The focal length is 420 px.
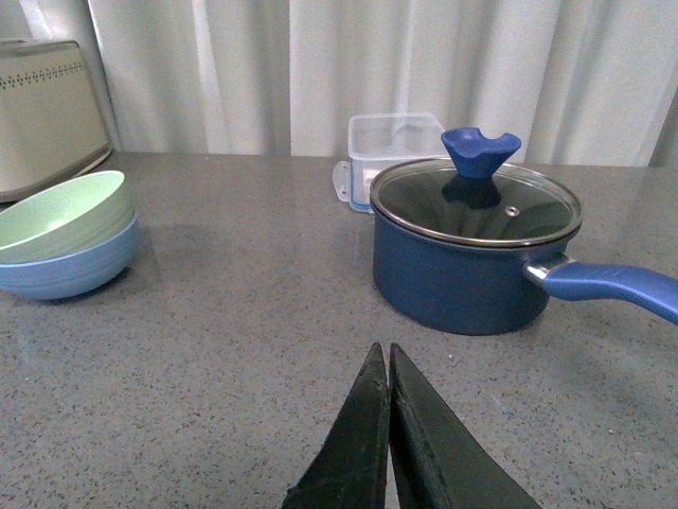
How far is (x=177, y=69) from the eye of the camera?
69.6 centimetres

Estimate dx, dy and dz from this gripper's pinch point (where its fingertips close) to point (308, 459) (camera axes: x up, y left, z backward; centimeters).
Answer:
(-9.5, 2.6, -14.6)

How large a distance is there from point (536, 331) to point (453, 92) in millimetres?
461

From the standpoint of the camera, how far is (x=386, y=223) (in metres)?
0.326

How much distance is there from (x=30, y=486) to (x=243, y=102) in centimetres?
60.7

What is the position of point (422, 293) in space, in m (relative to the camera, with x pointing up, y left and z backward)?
(-0.026, -0.065, -0.331)

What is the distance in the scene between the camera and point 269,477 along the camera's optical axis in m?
0.237

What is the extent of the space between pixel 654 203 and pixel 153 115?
0.785m

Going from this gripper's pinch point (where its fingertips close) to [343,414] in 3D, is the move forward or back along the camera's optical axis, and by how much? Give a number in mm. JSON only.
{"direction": "back", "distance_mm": 25}

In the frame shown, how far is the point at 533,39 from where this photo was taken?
0.600 meters

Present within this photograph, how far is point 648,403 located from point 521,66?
514mm

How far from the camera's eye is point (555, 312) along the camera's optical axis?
36.5cm

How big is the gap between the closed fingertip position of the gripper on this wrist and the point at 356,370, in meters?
0.215

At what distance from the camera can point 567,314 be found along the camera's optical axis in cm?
36.2

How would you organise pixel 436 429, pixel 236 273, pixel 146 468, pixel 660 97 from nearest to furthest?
pixel 436 429, pixel 146 468, pixel 236 273, pixel 660 97

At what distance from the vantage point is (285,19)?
644 mm

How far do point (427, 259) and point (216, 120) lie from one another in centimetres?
55.2

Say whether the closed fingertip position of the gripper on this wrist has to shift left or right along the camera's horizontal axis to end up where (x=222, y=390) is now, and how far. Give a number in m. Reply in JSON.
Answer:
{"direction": "left", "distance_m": 0.088}

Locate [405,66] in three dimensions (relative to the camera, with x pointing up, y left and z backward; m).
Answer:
(0.296, -0.101, -0.644)

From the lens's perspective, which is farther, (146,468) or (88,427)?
(88,427)

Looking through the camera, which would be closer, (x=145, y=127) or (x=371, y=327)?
(x=371, y=327)

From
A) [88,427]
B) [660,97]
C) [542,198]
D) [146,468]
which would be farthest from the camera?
[660,97]

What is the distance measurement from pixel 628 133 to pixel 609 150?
0.114 ft

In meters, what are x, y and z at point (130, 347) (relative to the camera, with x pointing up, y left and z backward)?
(-0.069, 0.163, -0.327)

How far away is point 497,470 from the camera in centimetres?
6.3

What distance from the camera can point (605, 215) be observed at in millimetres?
538
